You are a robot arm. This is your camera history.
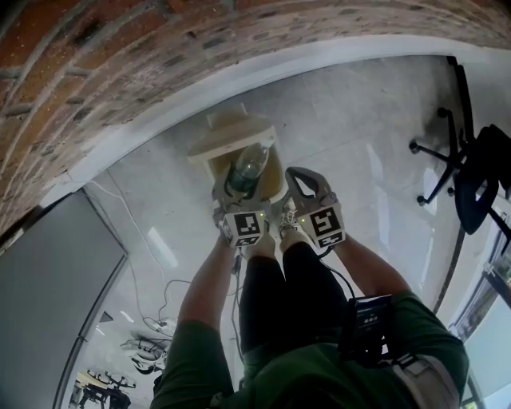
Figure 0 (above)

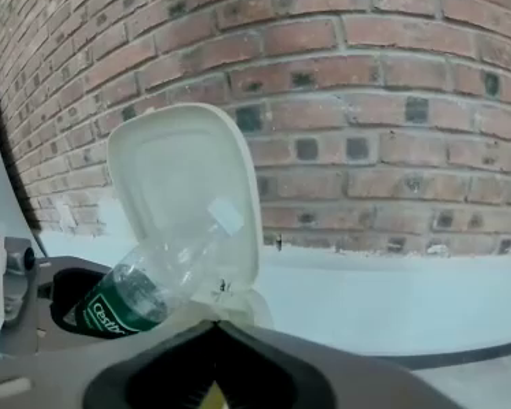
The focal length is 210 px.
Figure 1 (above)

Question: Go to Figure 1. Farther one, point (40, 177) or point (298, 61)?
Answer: Point (40, 177).

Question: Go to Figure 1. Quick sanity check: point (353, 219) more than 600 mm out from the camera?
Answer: Nope.

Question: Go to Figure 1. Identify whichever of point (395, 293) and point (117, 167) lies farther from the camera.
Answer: Point (395, 293).

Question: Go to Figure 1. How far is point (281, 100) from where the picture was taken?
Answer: 317 mm.

